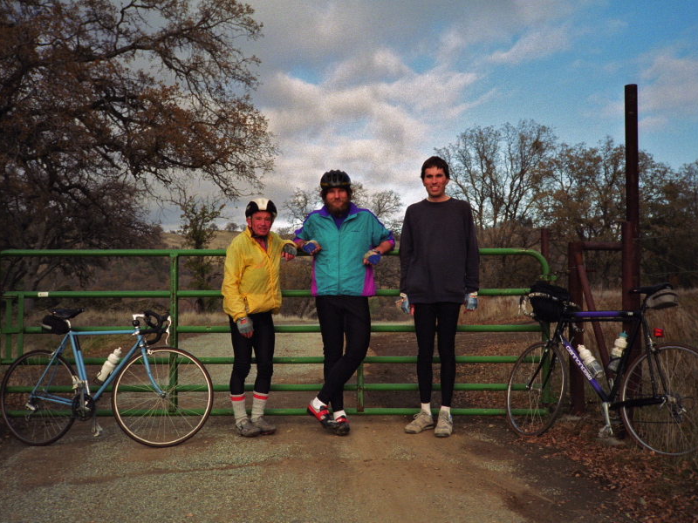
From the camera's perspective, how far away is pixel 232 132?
1890cm

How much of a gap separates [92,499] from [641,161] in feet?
103

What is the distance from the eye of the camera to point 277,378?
802 centimetres

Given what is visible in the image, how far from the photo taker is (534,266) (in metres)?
30.3

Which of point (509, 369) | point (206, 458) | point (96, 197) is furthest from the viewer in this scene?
point (96, 197)

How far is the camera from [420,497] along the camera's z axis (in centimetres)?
368

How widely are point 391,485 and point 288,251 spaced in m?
2.17

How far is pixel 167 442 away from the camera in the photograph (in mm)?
4694

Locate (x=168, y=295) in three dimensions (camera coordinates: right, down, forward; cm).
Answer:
(-175, 33, 543)

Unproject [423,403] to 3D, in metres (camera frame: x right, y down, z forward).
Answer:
(0.69, 1.30, 5.15)

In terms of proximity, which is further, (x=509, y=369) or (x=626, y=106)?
(x=509, y=369)

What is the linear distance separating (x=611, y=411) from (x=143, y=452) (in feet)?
12.8

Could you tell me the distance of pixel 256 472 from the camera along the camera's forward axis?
4.11m

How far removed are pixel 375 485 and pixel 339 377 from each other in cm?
119

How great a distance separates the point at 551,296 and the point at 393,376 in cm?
422

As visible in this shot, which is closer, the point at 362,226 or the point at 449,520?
the point at 449,520

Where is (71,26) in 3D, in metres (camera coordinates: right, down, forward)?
(-8.51, -7.20, 17.09)

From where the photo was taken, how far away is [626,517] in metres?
3.42

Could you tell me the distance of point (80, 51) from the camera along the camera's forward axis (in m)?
17.8

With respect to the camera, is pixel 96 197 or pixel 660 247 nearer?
pixel 660 247

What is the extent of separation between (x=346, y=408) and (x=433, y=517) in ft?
7.86

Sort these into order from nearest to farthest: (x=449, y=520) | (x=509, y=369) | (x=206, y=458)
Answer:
(x=449, y=520), (x=206, y=458), (x=509, y=369)

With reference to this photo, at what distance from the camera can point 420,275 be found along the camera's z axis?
4.93 meters
